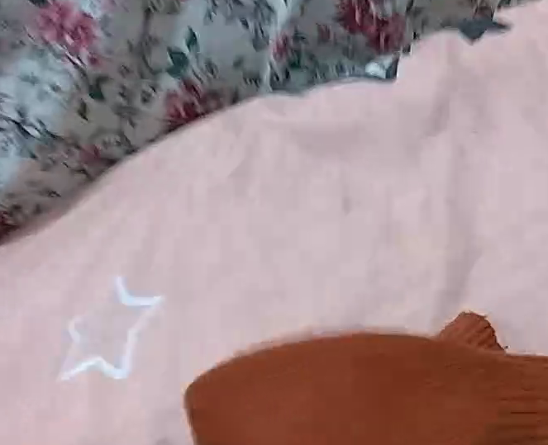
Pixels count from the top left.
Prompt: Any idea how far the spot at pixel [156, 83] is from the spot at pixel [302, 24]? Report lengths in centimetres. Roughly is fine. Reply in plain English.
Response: Around 9 cm, point to point.

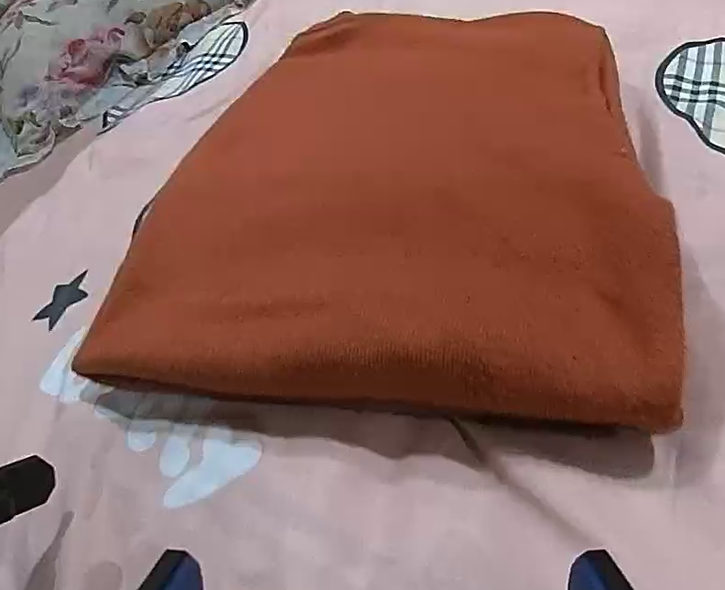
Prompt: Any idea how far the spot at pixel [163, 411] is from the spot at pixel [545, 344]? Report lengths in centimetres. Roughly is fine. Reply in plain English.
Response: Around 16 cm, point to point.

